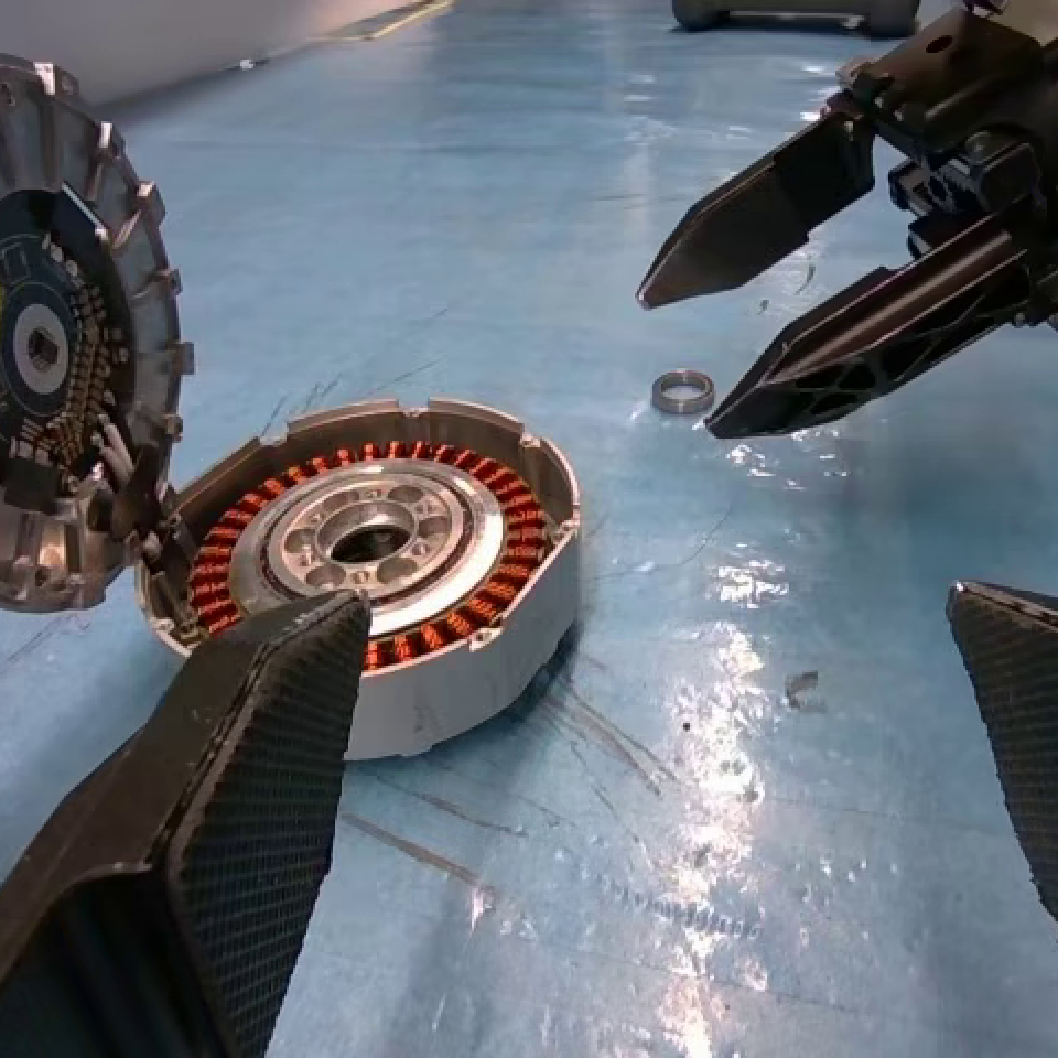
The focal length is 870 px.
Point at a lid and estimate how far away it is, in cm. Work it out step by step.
Pixel: (38, 358)
Edges: (37, 65), (37, 609)
Apparent span = 609 - 65 = 544 px
Real span ≈ 8.9 cm
Depth = focal length × real span / apparent span = 870 × 8.9 / 544 = 14.2 cm
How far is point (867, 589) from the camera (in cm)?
20.8
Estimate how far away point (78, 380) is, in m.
0.161
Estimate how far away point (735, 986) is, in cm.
13.7
